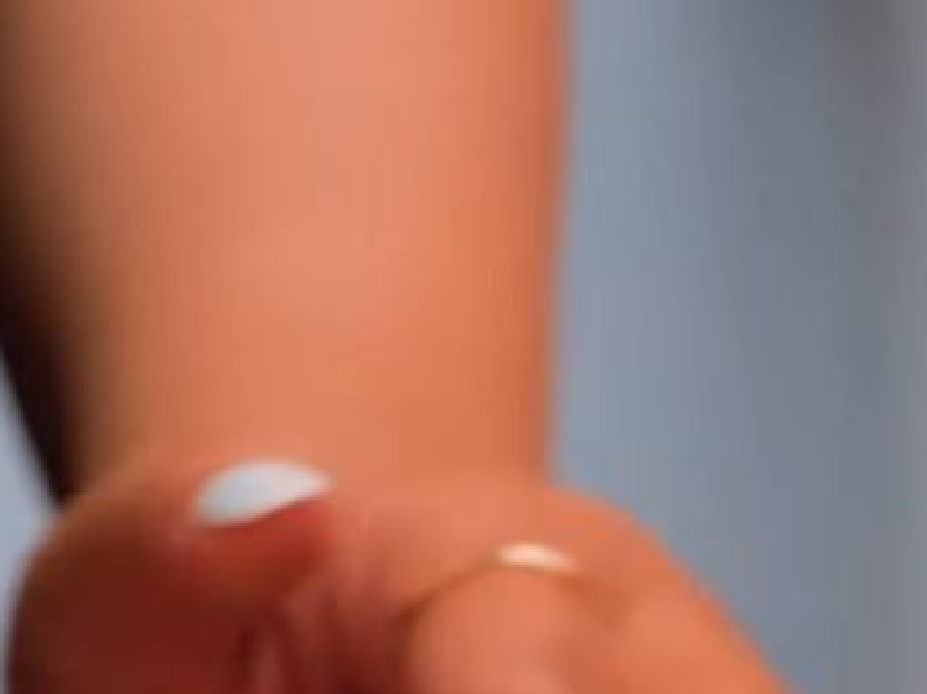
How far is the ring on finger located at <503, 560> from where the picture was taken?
74.9 cm.
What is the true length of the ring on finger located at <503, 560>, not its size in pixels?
2.1 cm.
